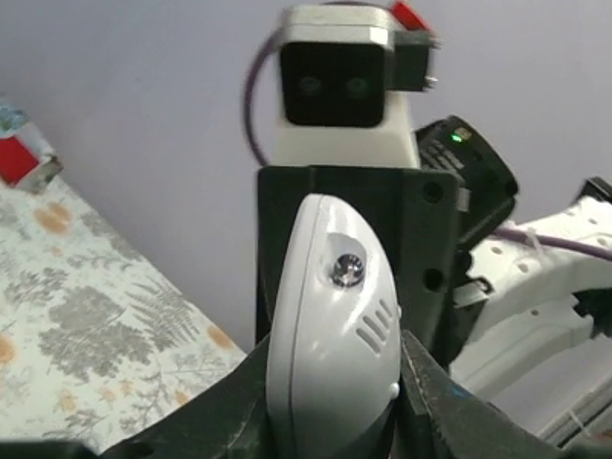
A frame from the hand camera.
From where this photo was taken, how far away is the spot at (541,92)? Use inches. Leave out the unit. 29
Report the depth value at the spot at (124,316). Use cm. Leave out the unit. 63
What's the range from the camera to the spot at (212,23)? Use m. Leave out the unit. 0.79
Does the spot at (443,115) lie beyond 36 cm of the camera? Yes
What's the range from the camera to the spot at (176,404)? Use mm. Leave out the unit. 572
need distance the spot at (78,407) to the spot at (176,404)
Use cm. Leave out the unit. 12
